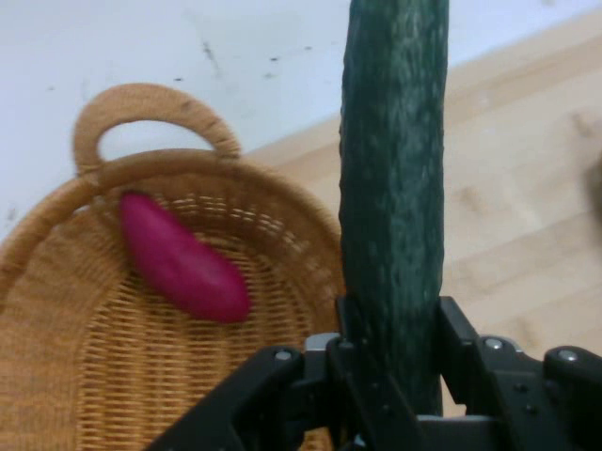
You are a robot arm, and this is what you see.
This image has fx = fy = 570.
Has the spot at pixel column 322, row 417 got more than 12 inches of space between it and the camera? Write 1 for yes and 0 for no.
0
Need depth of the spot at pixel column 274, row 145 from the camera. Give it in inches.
17.7 inches
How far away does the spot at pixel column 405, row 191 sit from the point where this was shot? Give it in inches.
6.2 inches
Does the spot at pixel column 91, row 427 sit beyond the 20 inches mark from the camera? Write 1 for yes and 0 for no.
0
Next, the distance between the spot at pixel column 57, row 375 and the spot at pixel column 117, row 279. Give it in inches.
3.0 inches
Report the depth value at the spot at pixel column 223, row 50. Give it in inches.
19.0 inches
